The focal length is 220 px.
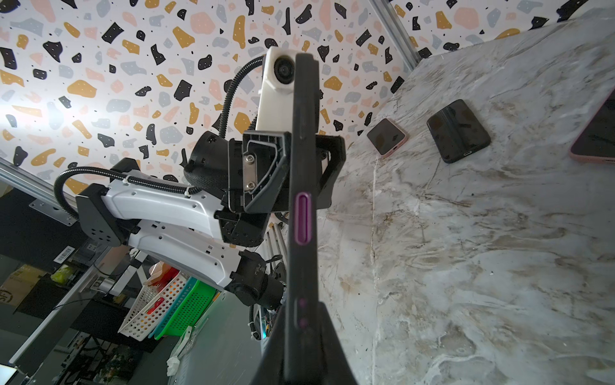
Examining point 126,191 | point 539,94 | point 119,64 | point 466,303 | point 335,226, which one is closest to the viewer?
point 466,303

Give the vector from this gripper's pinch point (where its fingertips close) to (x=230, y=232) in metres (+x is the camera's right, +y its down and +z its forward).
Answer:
(-0.104, 0.007, 0.220)

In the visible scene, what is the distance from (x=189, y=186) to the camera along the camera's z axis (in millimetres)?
330

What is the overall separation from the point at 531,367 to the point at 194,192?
42.0 cm

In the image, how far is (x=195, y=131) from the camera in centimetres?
67.3

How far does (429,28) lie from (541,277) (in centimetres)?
67.1

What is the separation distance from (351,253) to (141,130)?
0.674 m

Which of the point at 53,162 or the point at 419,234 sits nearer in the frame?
the point at 419,234

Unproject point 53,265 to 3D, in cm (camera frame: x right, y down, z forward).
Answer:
(-75.7, 21.3, 65.3)

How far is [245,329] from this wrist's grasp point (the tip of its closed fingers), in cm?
56.9

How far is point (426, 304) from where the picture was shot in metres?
0.295

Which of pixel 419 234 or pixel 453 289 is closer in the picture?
pixel 453 289

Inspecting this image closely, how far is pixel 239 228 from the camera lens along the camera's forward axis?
30.3 centimetres

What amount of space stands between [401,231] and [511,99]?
0.290 m

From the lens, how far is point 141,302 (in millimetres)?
867

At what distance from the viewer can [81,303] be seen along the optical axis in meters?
0.685

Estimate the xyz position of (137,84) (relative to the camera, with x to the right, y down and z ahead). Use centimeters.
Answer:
(-46.5, -27.7, 60.6)

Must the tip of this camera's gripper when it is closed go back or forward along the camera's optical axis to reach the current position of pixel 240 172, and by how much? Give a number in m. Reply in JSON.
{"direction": "forward", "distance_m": 0.113}

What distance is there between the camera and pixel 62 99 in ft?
1.879

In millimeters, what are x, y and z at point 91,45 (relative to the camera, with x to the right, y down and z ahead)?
(-549, -352, 561)

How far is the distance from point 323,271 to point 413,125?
0.402 m

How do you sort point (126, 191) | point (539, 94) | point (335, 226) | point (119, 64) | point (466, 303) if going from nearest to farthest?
point (466, 303) → point (126, 191) → point (539, 94) → point (335, 226) → point (119, 64)

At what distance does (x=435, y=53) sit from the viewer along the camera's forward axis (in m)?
0.677

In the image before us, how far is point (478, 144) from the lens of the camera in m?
0.368

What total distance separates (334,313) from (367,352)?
88 mm

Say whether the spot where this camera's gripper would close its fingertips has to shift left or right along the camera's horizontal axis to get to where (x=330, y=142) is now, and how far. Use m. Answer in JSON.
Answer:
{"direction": "right", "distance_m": 0.019}

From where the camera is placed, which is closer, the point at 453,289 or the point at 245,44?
the point at 453,289
